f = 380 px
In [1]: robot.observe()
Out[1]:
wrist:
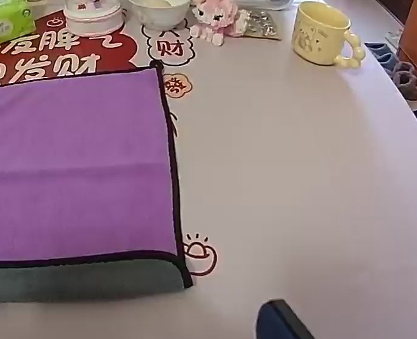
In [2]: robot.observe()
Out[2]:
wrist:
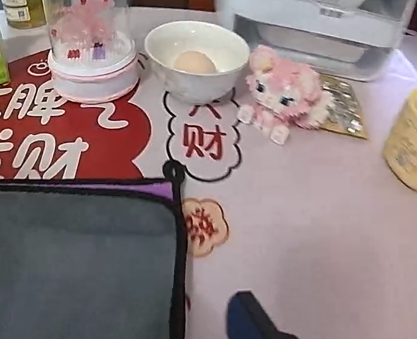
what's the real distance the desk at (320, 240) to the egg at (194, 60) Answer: 8.9 inches
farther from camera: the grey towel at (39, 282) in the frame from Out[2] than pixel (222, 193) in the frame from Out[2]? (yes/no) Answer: No
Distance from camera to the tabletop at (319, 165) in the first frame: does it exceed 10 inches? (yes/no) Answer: Yes
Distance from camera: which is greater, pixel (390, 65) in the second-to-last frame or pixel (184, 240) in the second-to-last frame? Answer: Pixel (390, 65) in the second-to-last frame
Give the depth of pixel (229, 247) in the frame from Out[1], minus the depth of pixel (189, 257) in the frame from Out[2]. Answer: 3.3 inches
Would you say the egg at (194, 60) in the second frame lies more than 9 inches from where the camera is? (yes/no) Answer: Yes
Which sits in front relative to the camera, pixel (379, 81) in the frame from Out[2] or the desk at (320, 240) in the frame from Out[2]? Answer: The desk at (320, 240) in the frame from Out[2]
